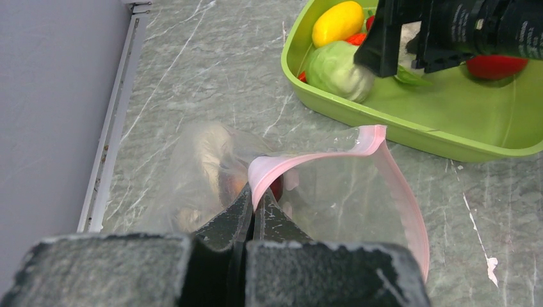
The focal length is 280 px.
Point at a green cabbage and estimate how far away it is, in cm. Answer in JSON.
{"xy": [338, 77], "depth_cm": 36.2}
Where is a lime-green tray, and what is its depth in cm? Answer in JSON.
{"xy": [468, 119], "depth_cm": 41.6}
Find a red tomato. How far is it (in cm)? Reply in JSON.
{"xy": [491, 67], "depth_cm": 41.0}
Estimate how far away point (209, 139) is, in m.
0.40
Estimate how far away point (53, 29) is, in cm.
41.1
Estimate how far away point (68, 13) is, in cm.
44.3
